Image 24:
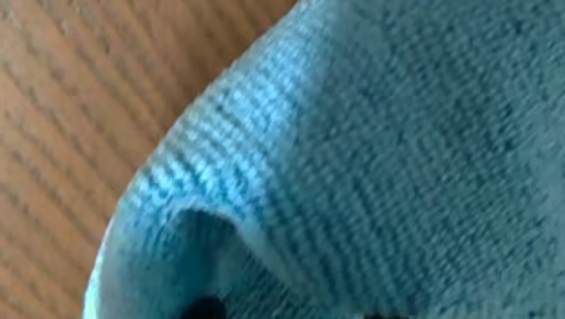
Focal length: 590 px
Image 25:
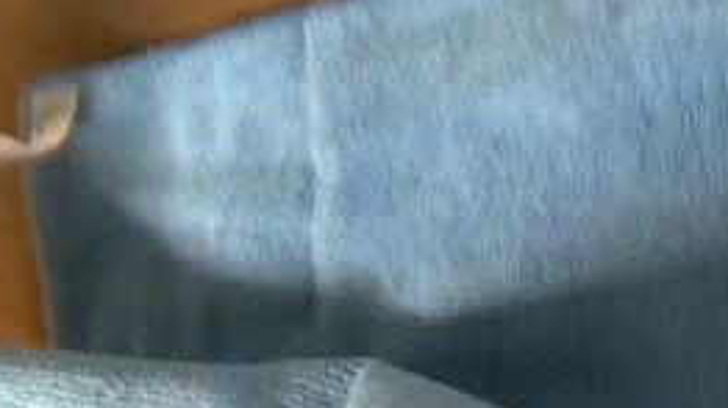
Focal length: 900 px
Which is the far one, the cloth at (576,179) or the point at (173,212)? the point at (173,212)
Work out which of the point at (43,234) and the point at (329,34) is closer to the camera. the point at (329,34)
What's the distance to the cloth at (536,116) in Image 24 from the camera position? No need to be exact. 9cm
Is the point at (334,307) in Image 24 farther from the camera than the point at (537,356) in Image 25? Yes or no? no
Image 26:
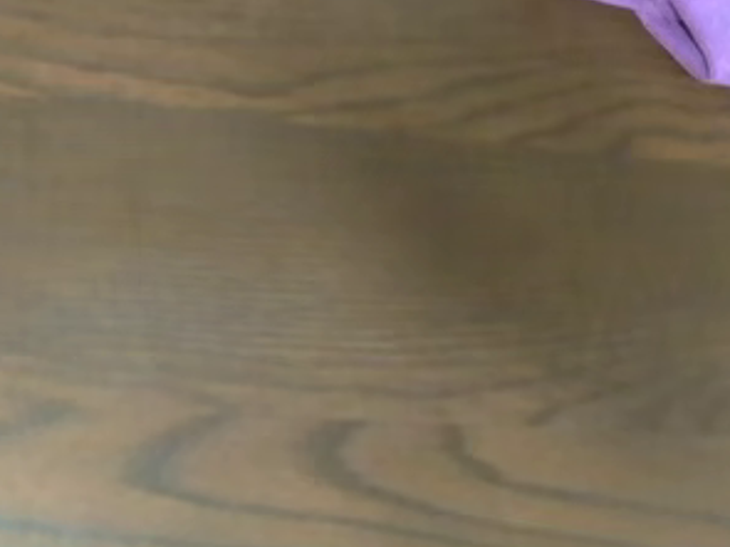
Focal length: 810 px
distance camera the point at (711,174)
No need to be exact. 55cm
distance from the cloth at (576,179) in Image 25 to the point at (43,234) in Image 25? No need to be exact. 22cm
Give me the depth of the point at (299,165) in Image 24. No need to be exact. 8cm
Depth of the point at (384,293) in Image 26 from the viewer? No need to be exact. 47cm
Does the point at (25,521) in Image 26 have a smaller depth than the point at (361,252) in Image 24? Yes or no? no
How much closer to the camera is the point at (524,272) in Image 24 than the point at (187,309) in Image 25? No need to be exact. 16cm
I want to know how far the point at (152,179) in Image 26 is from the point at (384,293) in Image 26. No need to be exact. 15cm
